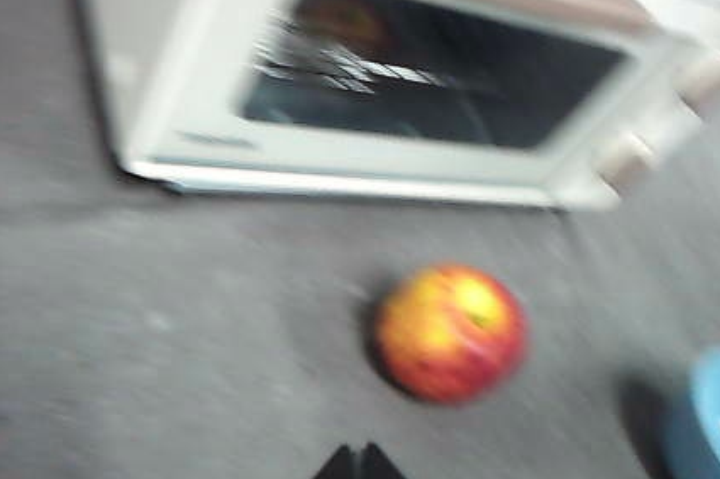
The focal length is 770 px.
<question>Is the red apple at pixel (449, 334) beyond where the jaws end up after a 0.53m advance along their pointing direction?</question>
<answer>no</answer>
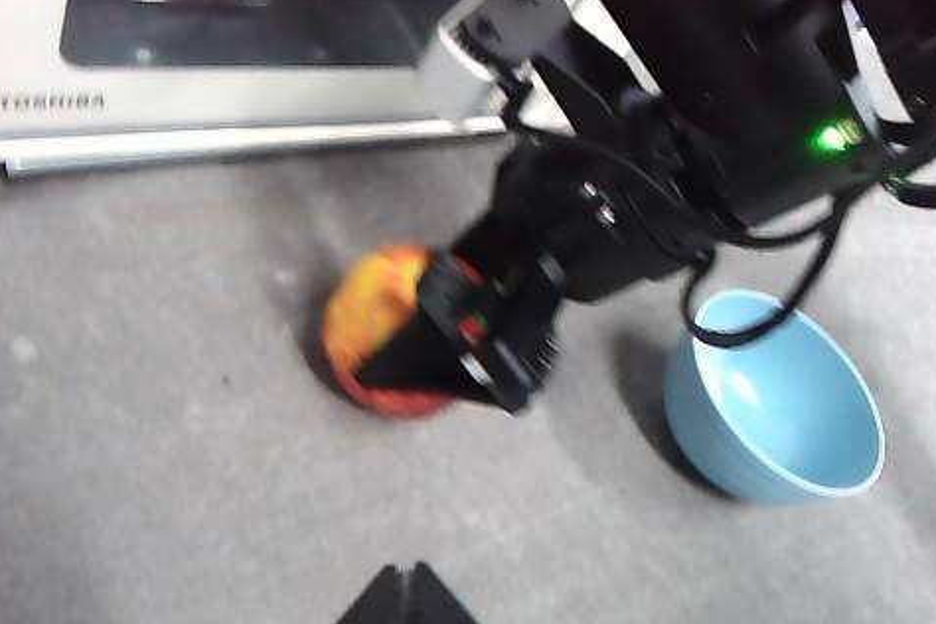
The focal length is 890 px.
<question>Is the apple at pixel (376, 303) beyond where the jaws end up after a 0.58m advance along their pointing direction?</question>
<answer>no</answer>
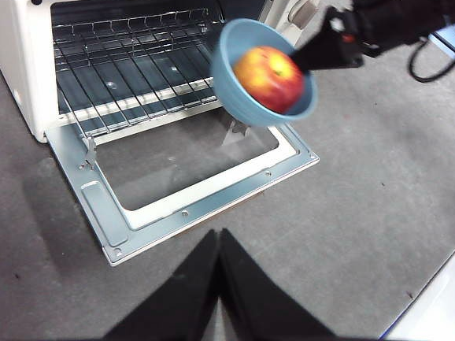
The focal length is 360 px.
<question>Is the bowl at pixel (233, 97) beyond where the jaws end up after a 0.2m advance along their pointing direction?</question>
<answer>yes</answer>
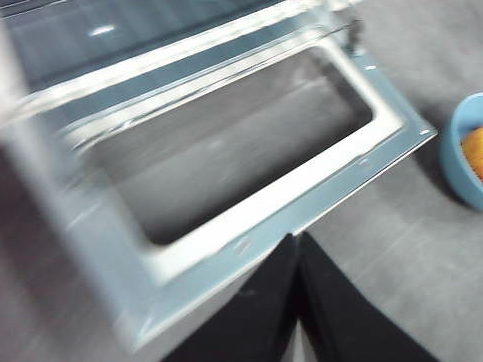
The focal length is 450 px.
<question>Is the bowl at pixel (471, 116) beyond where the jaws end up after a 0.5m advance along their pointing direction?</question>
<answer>no</answer>
